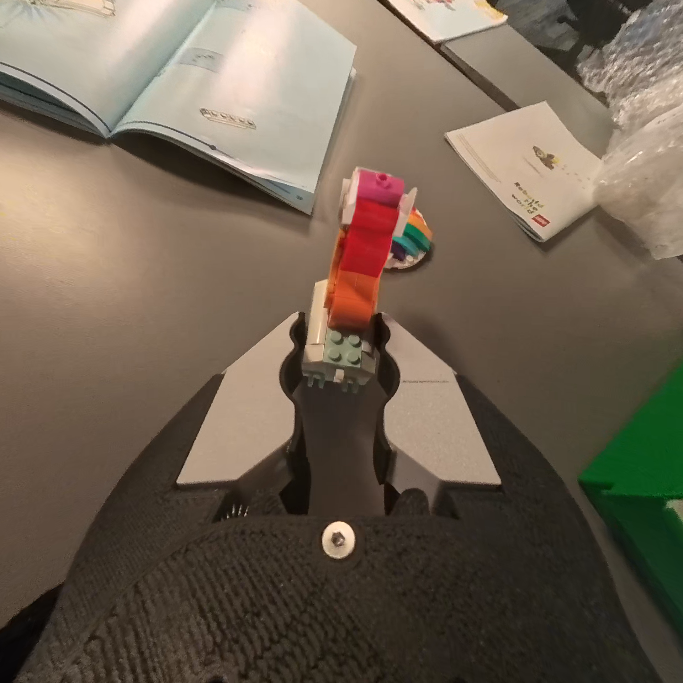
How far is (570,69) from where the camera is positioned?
191.0 centimetres

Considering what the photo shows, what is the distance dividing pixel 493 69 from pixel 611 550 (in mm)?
448

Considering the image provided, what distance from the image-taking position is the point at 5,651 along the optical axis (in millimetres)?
92

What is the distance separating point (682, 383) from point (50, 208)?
404 mm

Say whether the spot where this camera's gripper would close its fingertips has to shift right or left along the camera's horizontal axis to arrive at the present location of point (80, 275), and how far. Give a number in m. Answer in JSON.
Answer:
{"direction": "left", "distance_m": 0.125}

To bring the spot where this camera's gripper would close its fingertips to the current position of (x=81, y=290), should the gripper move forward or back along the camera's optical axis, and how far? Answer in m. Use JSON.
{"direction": "back", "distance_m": 0.018}

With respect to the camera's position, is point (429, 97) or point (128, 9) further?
point (429, 97)

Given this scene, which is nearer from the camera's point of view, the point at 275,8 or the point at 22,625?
the point at 22,625

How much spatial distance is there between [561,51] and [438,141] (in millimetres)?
2887

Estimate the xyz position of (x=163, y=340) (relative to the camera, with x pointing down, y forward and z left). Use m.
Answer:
(0.000, 0.138, 0.086)

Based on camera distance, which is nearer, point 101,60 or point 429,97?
point 101,60

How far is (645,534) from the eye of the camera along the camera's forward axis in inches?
5.29

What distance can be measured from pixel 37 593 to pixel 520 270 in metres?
0.307

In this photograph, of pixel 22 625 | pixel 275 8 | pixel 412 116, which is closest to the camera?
pixel 22 625

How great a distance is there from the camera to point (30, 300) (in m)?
0.128

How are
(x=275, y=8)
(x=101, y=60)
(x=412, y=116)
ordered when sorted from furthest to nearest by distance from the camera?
(x=412, y=116) → (x=275, y=8) → (x=101, y=60)

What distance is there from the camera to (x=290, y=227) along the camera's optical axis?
0.179 meters

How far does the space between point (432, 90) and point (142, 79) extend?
242 mm

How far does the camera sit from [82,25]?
0.164 m

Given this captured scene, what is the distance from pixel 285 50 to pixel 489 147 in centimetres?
18.7

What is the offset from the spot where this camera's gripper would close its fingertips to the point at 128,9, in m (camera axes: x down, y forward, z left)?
(-0.194, 0.026, 0.133)

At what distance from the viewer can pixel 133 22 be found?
0.587ft

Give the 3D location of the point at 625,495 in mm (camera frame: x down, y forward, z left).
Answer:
(71, 133, -132)

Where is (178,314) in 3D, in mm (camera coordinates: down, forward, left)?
(-13, 143, 82)

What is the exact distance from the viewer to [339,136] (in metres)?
0.218

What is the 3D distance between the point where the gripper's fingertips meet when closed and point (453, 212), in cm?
14.1

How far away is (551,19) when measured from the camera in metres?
2.497
